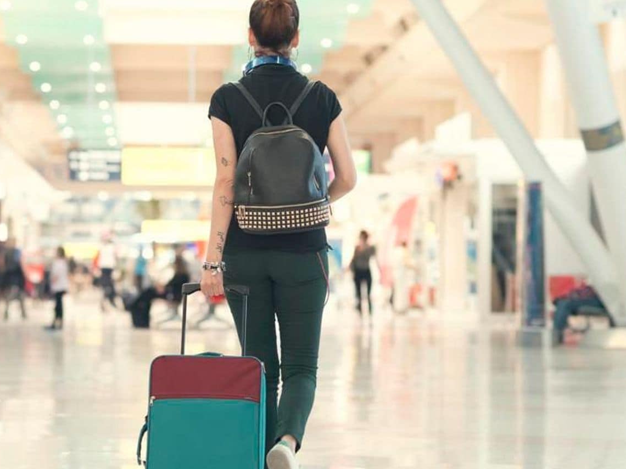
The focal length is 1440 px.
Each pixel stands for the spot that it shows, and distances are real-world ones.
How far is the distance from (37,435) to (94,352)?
8.49 meters

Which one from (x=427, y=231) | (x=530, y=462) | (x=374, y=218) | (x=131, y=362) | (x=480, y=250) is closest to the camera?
(x=530, y=462)

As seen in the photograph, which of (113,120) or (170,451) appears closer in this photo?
(170,451)

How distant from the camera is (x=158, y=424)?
4118 mm

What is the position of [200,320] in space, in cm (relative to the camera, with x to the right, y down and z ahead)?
(-180, 136, 2287)

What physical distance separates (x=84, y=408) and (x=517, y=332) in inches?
402

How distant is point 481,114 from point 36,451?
32.0m

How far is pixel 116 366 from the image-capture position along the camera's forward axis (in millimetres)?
12941

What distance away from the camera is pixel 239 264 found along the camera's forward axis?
14.7 feet

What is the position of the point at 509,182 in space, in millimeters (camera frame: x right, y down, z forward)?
(3897, -1037, 28656)

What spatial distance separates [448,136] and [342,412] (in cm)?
2884

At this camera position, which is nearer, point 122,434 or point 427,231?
point 122,434

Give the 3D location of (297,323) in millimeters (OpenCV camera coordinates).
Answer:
(-47, 280, 4497)

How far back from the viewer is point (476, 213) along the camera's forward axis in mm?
30935

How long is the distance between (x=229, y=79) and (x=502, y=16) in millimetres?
11437

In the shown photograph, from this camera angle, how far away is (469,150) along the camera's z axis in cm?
2891

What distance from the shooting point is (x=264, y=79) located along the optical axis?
4.57 m

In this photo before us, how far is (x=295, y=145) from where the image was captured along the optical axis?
14.4 ft

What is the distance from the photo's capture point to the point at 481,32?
1217 inches

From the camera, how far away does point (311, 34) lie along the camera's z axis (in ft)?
95.6

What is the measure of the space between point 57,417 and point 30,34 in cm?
2195

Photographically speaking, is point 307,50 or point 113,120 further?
point 113,120

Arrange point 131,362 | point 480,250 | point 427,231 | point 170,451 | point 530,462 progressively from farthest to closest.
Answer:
point 427,231
point 480,250
point 131,362
point 530,462
point 170,451
